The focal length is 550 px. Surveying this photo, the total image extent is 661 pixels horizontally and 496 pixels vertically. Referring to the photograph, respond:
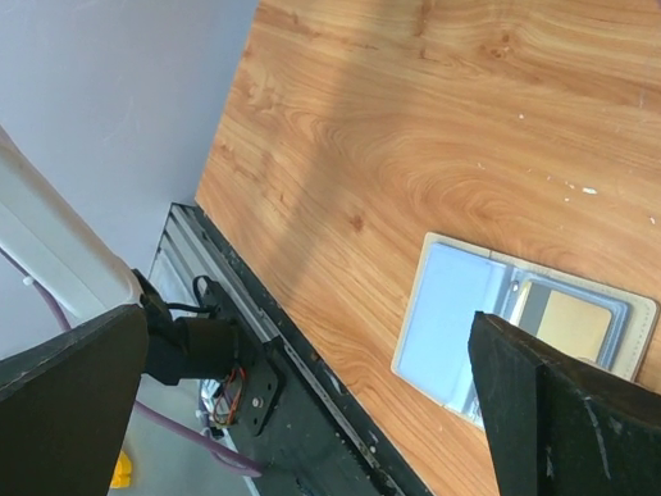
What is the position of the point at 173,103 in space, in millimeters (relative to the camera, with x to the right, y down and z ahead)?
(-211, -194, 735)

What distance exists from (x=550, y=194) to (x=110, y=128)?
1.920ft

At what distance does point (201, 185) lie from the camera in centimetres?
74.0

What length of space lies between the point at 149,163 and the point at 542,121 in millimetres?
572

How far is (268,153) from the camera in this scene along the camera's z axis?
60.1 cm

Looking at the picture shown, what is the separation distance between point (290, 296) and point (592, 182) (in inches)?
11.81

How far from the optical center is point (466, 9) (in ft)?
1.296

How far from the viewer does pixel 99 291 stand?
452 mm

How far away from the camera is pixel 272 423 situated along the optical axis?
510mm

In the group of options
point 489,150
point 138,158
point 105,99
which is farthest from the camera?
point 138,158

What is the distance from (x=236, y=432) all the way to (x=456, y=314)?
1.025 ft

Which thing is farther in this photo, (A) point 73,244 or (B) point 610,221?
(A) point 73,244

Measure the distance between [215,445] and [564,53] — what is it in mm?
448

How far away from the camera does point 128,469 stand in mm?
789

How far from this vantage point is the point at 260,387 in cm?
52.5

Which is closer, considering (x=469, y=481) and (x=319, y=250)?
(x=469, y=481)

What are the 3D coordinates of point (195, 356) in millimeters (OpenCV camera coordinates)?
(-131, 105, 530)

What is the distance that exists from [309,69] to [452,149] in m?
0.234

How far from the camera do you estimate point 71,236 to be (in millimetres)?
424

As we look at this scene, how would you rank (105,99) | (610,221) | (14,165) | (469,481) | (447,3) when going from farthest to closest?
(105,99) → (447,3) → (14,165) → (469,481) → (610,221)

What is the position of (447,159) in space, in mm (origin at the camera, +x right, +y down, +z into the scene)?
(82, -62, 388)

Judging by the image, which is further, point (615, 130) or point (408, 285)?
point (408, 285)

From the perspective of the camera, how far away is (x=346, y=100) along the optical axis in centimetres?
49.9
